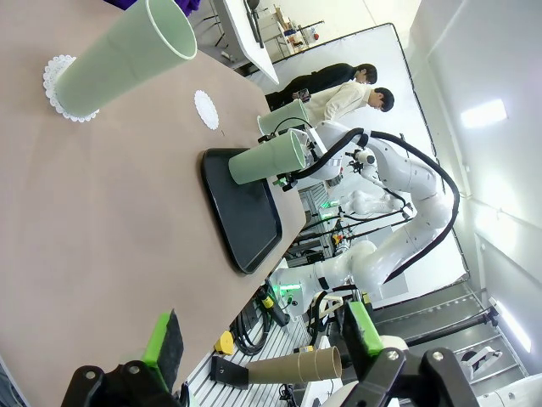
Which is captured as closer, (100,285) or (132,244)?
(100,285)

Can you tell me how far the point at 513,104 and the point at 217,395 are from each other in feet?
12.06

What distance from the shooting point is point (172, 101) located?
55.6 cm

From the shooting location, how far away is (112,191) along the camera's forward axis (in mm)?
333

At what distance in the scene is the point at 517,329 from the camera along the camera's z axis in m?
3.05

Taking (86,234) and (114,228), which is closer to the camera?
(86,234)

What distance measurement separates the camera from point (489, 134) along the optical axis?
3.13m

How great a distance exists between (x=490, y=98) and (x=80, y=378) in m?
4.10

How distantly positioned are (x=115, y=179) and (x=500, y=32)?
370.6 cm

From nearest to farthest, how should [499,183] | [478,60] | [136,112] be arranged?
1. [136,112]
2. [478,60]
3. [499,183]

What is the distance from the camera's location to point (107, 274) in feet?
0.94

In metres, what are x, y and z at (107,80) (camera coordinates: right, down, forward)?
(-0.160, -0.122, 0.256)

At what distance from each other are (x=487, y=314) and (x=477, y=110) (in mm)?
2709

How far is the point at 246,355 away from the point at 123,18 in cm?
80.5

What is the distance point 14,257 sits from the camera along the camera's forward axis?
188mm

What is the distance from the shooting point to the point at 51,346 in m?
0.19

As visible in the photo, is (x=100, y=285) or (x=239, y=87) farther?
(x=239, y=87)

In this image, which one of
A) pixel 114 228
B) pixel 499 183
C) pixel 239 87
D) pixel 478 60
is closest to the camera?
pixel 114 228

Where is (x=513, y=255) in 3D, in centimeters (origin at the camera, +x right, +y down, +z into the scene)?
(318.2, 65.2, 310.7)

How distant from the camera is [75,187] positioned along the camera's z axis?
0.28 metres

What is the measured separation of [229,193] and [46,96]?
457 millimetres

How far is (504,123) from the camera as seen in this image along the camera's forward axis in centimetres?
277.5

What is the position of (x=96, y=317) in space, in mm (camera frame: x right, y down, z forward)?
(-170, 110, 252)
